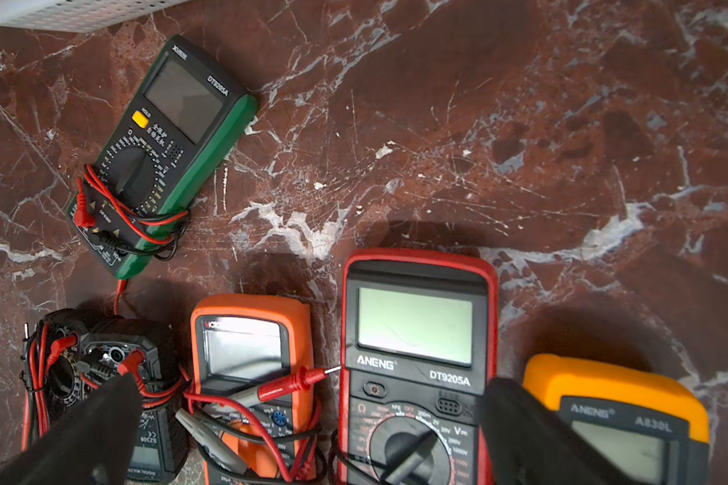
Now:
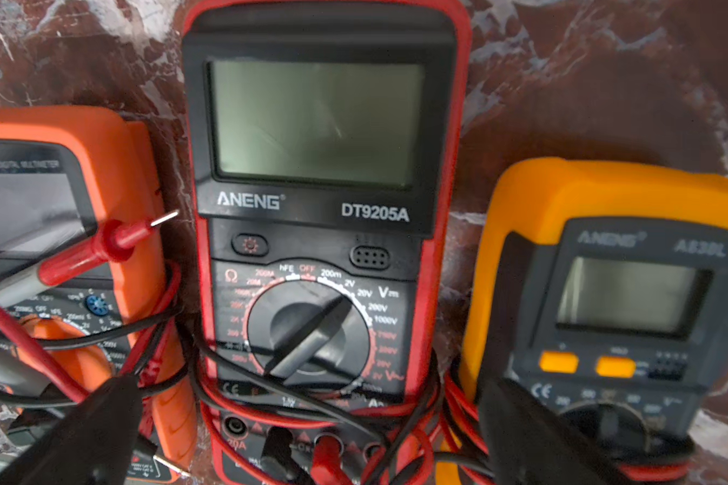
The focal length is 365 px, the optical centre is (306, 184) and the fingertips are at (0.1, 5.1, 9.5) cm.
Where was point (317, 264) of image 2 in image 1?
[415, 407]
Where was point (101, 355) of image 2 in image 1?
[271, 453]
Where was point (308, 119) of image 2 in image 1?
[410, 321]
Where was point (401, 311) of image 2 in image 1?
[470, 446]
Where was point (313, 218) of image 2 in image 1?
[413, 377]
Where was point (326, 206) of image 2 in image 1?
[420, 371]
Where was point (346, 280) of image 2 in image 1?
[433, 420]
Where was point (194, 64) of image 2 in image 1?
[352, 288]
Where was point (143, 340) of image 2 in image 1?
[303, 447]
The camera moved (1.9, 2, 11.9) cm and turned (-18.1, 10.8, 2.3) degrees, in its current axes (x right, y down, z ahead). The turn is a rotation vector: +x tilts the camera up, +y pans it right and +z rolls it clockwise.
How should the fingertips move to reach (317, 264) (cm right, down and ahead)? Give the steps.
In image 1: (415, 407)
Lens distortion: small
Without the rotation = (415, 407) rotated by (18.1, -10.8, -2.3) degrees = (340, 263)
Shift in x = 340 - 317 = 23 px
Pixels from centre = 340 - 306 = 34 px
Depth = (focal length · move right - pixels from centre · move ahead) / shift = (365 · 1.9 - 34 · 11.9) / 23 = (693.5 - 404.6) / 23 = 288.9 / 23 = 12.6 cm
Right of the camera ≈ 0.4 cm
Down from the camera ≈ 2.6 cm
Offset = (right, down, depth) - fingertips = (0.4, 2.6, 12.6) - (0.1, 5.1, 9.5) = (0.3, -2.5, 3.1) cm
Between the fingers? no
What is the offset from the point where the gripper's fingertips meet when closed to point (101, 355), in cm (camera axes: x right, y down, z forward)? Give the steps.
In image 1: (271, 453)
Lens distortion: small
Without the rotation = (271, 453) rotated by (18.1, -10.8, -2.3) degrees = (218, 312)
Shift in x = 218 - 101 = 117 px
Pixels from centre = 218 - 306 = -88 px
Depth = (focal length · move right - pixels from centre · move ahead) / shift = (365 · 1.9 - (-88) · 11.9) / 117 = (693.5 - (-1047.2)) / 117 = 1740.7 / 117 = 14.9 cm
Right of the camera ≈ -8.3 cm
Down from the camera ≈ 6.5 cm
Offset = (right, down, depth) - fingertips = (-8.3, 6.5, 14.9) - (0.1, 5.1, 9.5) = (-8.4, 1.4, 5.4) cm
Between the fingers? no
